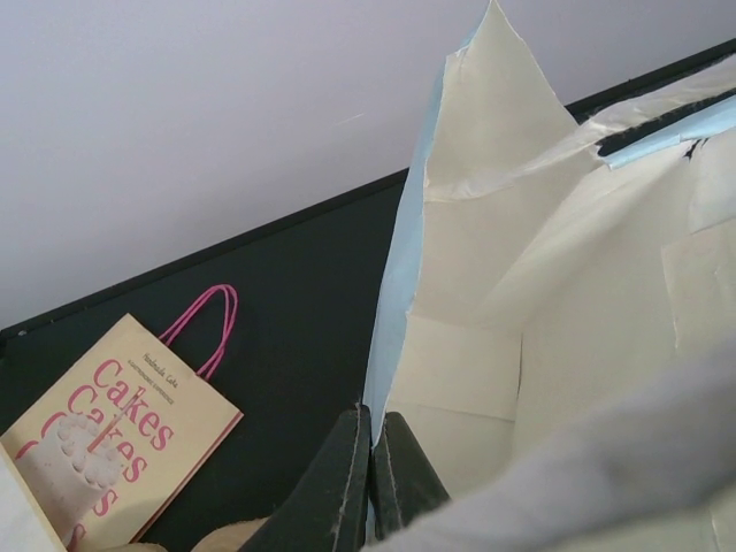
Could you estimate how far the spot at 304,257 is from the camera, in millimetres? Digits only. 522
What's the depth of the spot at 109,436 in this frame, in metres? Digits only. 0.438
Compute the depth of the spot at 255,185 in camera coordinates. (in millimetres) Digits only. 539
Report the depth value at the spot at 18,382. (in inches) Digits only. 20.6
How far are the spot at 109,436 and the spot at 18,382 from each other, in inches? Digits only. 7.2
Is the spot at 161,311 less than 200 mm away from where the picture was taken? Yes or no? No
